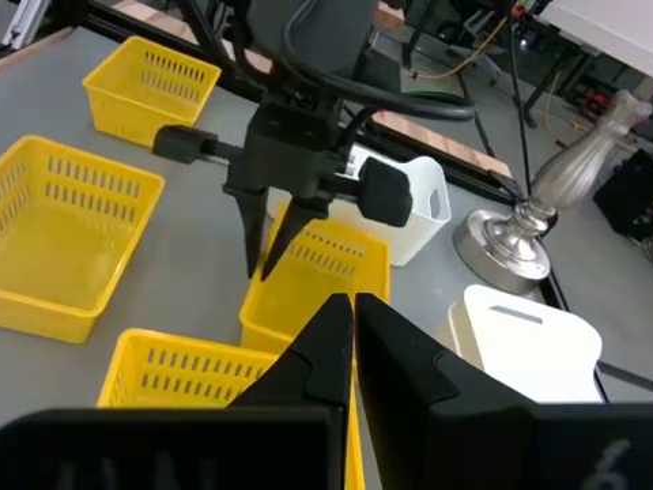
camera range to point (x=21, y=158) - 0.34 metres
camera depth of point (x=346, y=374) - 0.07 metres
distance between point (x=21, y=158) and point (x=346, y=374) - 0.37 metres
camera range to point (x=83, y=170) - 0.36 metres
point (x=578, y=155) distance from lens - 0.49 metres
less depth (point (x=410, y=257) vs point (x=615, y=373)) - Point (x=410, y=257)
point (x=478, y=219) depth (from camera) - 0.60 metres
